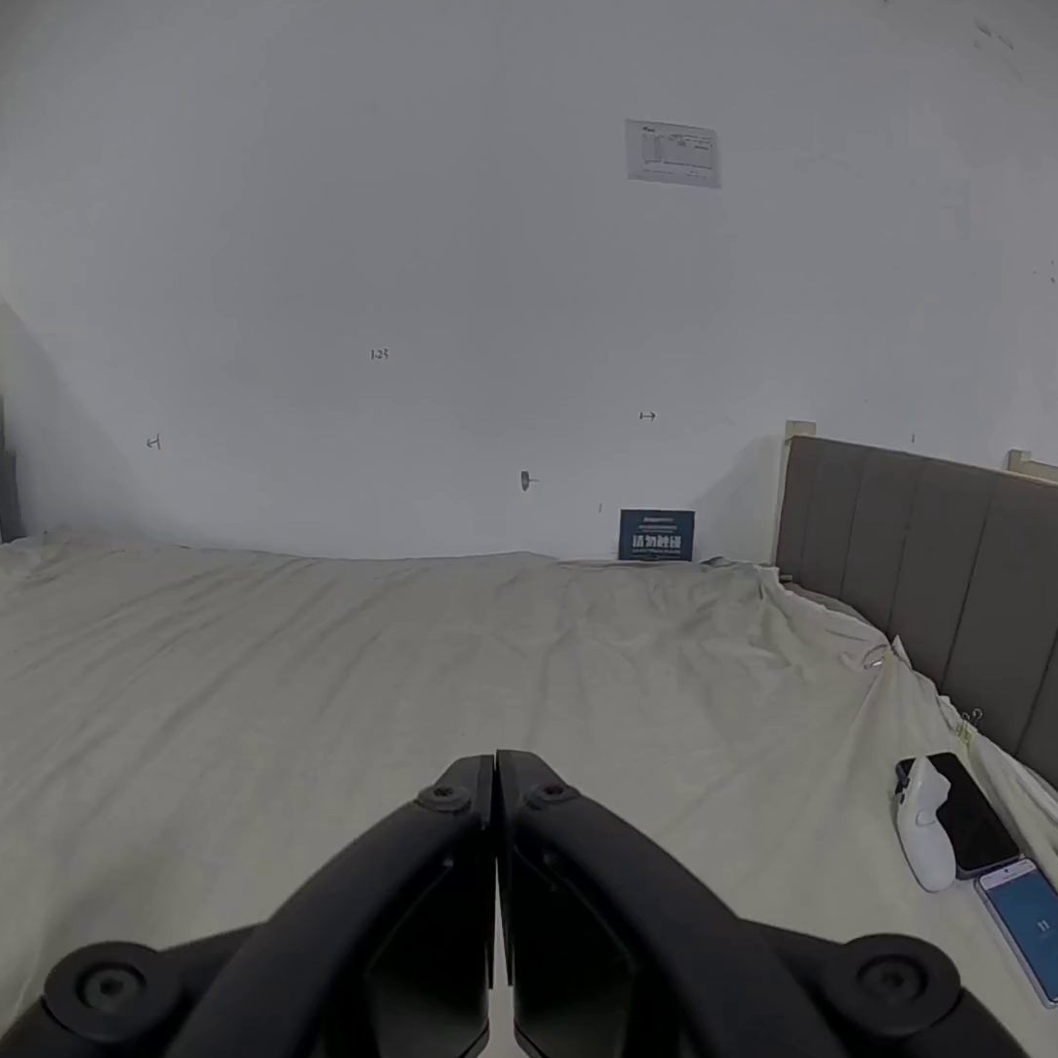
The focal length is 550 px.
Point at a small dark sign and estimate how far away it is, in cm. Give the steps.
Location: (651, 532)
Opposite edges: (620, 535), (693, 536)
Size in pixels = √((693 - 620)² + (536 - 535)²) = 73 px
True size ≈ 17.6 cm
Distance = focal length × true size / size in pixels = 550 × 17.6 / 73 = 132.6 cm
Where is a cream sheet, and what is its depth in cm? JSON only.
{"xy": [134, 738], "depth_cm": 47.9}
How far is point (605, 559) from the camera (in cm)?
127.0
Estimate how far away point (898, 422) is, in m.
1.162
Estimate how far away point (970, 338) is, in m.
1.096
